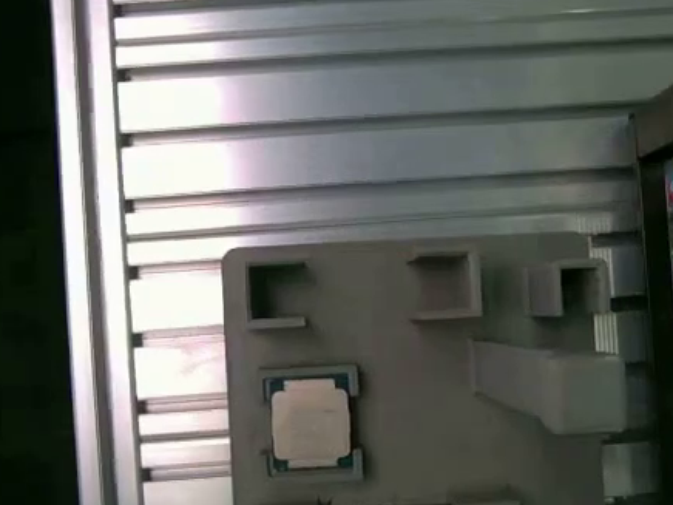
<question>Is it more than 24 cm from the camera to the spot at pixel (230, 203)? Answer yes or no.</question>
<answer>Yes.</answer>
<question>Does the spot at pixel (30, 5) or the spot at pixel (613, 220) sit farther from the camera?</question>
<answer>The spot at pixel (30, 5).</answer>
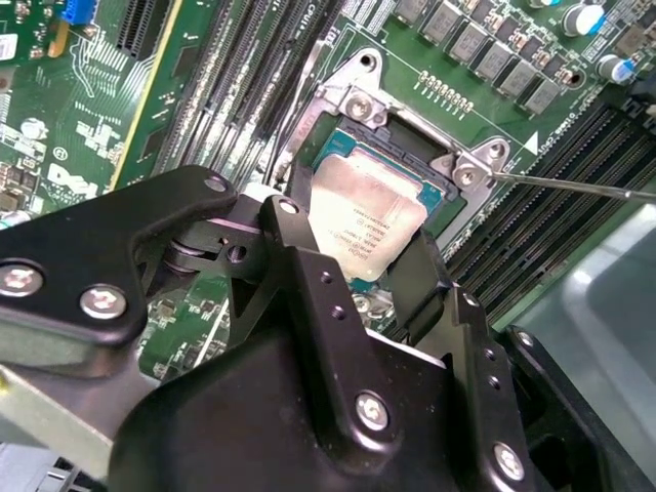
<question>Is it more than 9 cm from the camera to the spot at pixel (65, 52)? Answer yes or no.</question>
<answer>Yes.</answer>
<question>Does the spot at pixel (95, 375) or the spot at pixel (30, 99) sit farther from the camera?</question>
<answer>The spot at pixel (30, 99).</answer>
